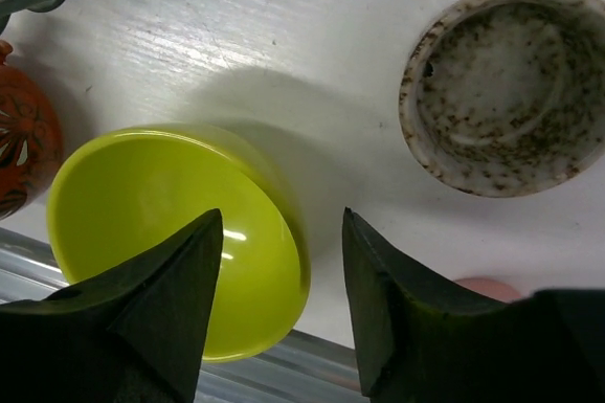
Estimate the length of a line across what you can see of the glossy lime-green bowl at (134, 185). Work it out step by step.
Real span: about 10.4 cm
Edge pixels: (68, 159), (306, 298)
Span in the image = sqrt((306 - 68)^2 + (298 - 159)^2) = 276 px
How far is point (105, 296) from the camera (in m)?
0.073
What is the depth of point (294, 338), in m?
0.252
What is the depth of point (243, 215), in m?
0.207
